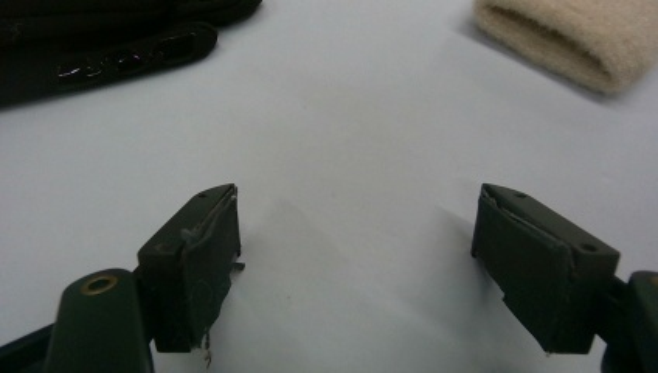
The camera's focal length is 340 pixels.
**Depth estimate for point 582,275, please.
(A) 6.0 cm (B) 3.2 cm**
(A)

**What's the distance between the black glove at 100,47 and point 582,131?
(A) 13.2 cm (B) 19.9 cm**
(B)

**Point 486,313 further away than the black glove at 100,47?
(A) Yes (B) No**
(B)

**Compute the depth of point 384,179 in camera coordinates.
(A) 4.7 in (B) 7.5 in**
(A)

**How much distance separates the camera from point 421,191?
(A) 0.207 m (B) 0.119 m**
(B)

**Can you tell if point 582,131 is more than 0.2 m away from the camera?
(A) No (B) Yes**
(A)

